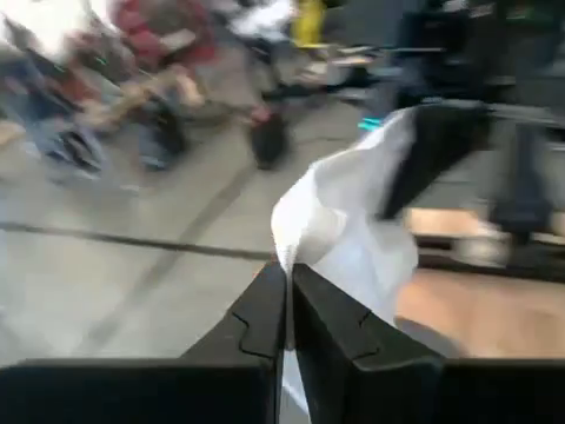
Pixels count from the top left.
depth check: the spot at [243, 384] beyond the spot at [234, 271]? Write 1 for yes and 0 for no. 0
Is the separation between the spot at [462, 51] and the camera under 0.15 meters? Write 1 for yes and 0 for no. 0
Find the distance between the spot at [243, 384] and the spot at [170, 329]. Around 1.98 meters, point to point.
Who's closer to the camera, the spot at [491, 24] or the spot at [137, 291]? Going with the spot at [491, 24].
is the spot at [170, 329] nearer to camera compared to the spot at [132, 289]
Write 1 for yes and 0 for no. 1
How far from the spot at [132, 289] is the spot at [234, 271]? 0.66 meters or so.
